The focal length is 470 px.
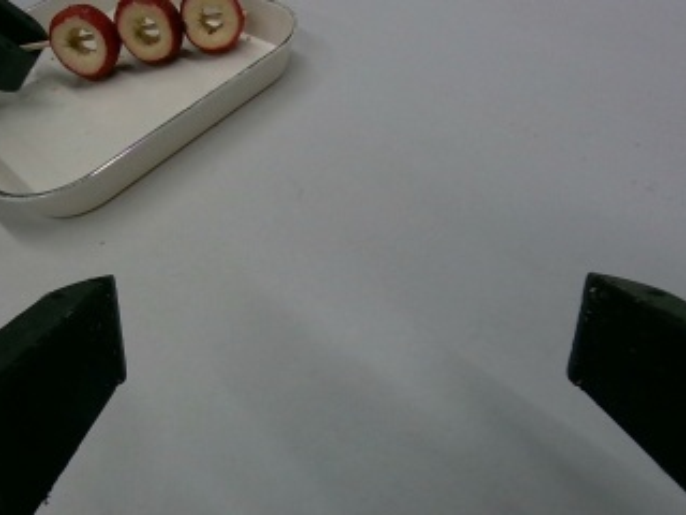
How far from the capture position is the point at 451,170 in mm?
171

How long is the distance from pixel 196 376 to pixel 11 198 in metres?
0.092

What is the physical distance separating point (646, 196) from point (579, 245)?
3.2cm

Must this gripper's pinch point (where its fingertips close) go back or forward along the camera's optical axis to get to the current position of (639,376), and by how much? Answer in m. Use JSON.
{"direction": "back", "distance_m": 0.035}

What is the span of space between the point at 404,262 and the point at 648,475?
7.8 centimetres

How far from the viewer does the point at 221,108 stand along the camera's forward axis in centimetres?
18.8

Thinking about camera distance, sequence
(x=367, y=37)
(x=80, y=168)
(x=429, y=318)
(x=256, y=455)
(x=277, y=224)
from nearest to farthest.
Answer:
(x=256, y=455), (x=429, y=318), (x=277, y=224), (x=80, y=168), (x=367, y=37)

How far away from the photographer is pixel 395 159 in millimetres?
176

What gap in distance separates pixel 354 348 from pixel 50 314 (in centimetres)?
8.1

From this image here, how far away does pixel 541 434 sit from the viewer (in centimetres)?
11.6

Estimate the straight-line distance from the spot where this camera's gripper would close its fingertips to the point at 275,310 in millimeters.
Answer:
35

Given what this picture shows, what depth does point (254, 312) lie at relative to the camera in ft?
0.459

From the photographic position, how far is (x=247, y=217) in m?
0.162

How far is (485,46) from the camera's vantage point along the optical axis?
8.49 inches

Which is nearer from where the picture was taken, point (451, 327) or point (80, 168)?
point (451, 327)

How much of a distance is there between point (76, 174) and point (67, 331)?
0.134 metres

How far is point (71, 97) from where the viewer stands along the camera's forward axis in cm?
21.0

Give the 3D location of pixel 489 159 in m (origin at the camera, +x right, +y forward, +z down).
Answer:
(0.052, 0.173, -0.035)

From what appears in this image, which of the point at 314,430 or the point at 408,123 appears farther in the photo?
the point at 408,123

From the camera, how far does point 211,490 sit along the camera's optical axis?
110 mm

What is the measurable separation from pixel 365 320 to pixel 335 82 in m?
0.120

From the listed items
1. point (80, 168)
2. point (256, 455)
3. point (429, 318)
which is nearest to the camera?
point (256, 455)

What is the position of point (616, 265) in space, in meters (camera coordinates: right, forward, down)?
(0.080, 0.144, 0.002)

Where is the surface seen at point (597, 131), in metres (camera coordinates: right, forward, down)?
(0.092, 0.178, -0.046)

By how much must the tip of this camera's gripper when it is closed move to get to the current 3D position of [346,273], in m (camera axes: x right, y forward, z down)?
(0.002, 0.034, -0.001)

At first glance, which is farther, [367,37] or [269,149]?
[367,37]

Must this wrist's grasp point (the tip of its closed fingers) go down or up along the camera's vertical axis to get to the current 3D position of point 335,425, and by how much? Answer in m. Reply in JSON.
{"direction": "down", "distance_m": 0.036}
